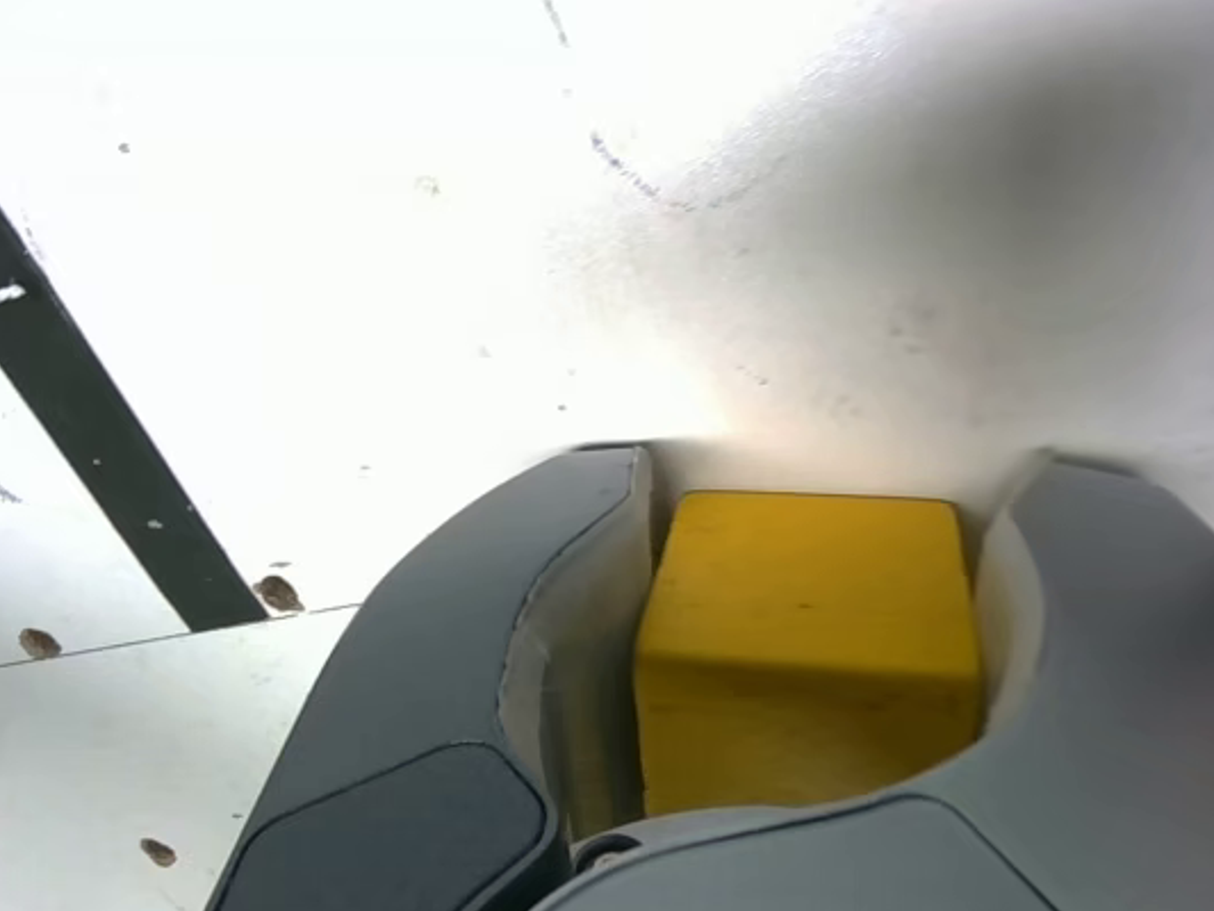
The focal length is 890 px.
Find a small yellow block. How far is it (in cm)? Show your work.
Location: (809, 641)
Edge pixels: (637, 656), (973, 631)
Size in pixels = sqrt((973 - 637)^2 + (656 - 631)^2) = 337 px
True size: about 4.0 cm
Depth = focal length * true size / size in pixels = 890 * 4.0 / 337 = 10.6 cm
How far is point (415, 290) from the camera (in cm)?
13.0
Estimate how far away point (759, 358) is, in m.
0.13
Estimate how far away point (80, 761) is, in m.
0.21
